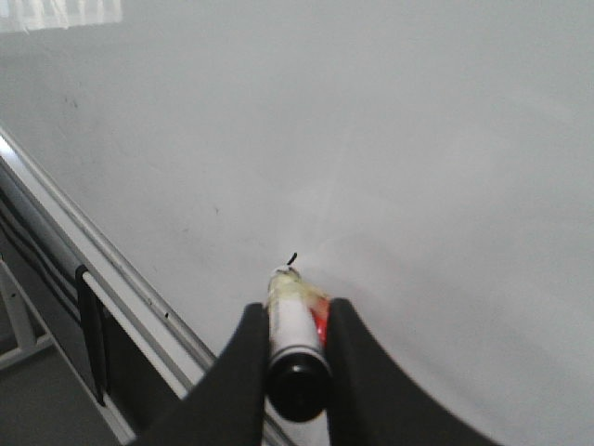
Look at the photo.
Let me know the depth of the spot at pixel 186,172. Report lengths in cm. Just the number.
26.8
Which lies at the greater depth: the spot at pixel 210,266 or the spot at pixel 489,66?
spot at pixel 210,266
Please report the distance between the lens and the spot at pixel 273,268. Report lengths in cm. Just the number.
23.8
